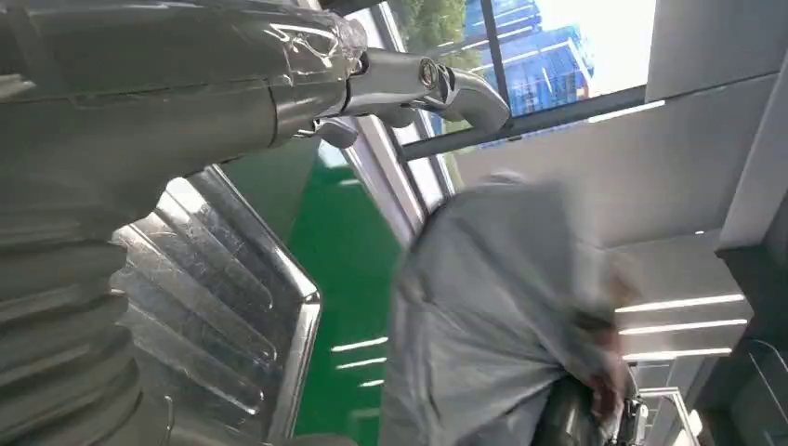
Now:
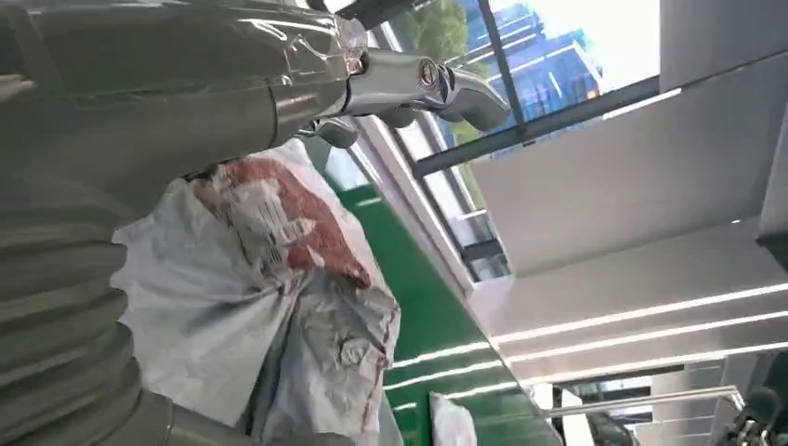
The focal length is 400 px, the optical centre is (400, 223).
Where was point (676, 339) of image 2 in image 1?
[632, 338]
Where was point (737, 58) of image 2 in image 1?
[721, 76]
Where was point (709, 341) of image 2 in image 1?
[661, 342]
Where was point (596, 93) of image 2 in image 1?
[585, 91]
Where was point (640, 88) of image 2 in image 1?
[627, 95]
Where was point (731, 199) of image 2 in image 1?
[698, 211]
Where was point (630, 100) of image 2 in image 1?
[616, 106]
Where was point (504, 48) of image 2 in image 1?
[499, 38]
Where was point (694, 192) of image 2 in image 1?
[665, 201]
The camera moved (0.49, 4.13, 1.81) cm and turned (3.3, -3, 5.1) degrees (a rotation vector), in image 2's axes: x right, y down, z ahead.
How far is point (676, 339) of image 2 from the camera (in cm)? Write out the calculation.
Same point in image 1: (632, 338)
Lens distortion: small
Without the rotation = (632, 338) rotated by (-3.3, 3, -5.1) degrees = (676, 344)
Disparity in y = 344 − 339 = 5 px, too small to triangulate
Depth by eye ≈ 285.9 cm
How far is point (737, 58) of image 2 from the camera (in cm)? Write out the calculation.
Same point in image 1: (721, 76)
Lens distortion: small
Without the rotation = (721, 76) rotated by (-3.3, 3, -5.1) degrees = (735, 67)
Disparity in y = 67 − 58 = 9 px, too small to triangulate
Depth by eye ≈ 220.4 cm
